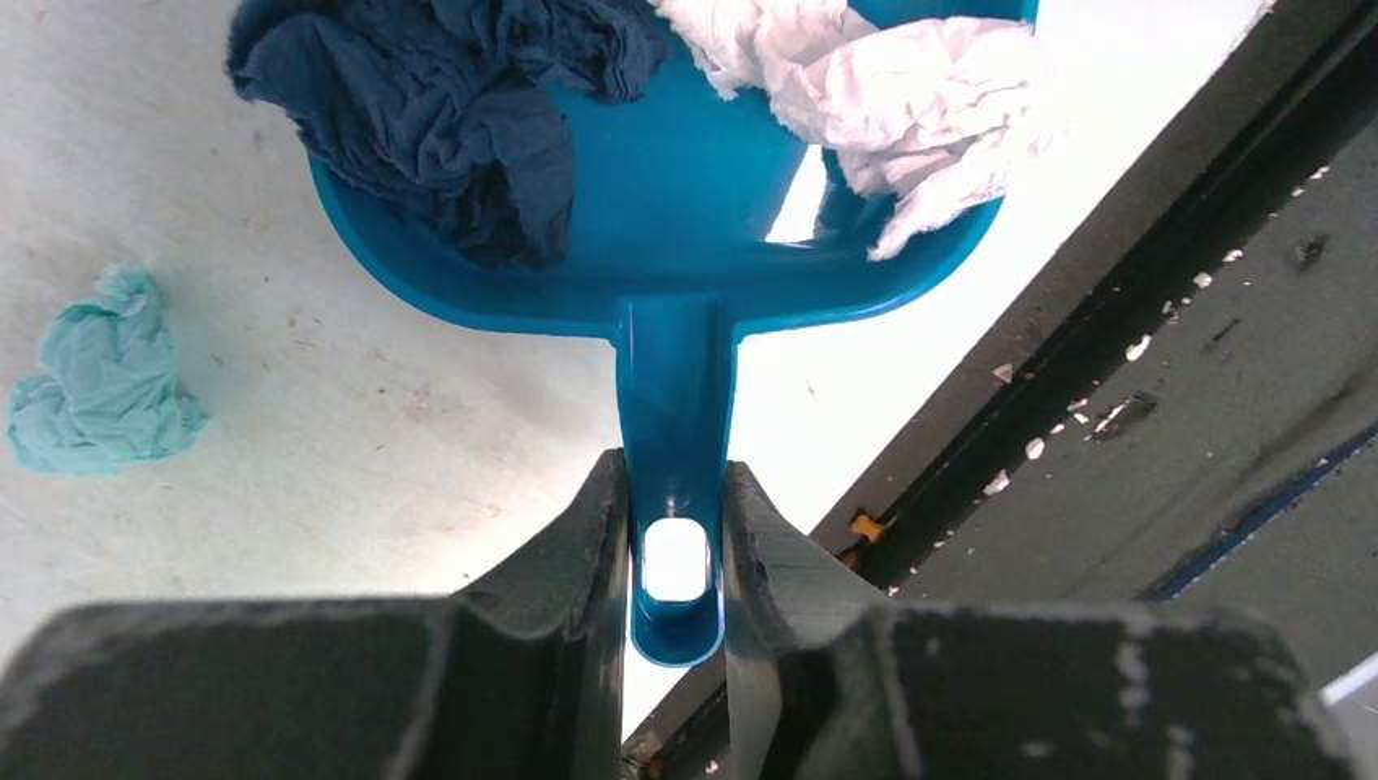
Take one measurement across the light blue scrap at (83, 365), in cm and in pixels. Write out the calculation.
True size: about 3.9 cm
Opposite edges: (62, 310), (122, 465)
Apparent size = sqrt((122 - 62)^2 + (465 - 310)^2) = 166 px
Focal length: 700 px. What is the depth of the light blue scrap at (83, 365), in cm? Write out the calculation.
Distance = focal length * true size / apparent size = 700 * 3.9 / 166 = 16.4 cm
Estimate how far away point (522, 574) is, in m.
0.085
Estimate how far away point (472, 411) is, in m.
0.185
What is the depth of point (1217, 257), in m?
0.156
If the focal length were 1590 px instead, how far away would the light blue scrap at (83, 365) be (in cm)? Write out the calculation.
Distance = focal length * true size / apparent size = 1590 * 3.9 / 166 = 37.4 cm
